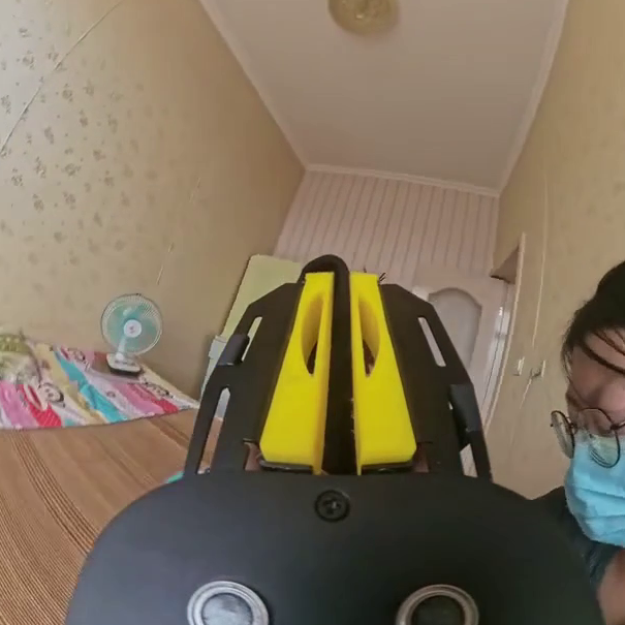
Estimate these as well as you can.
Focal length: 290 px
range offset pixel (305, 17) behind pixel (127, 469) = 0.65 m
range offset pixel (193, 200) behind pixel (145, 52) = 0.97 m
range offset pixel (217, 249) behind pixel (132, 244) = 0.87 m
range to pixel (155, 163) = 1.86 m
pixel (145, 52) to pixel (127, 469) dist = 2.47 m
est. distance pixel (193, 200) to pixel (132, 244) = 0.69 m
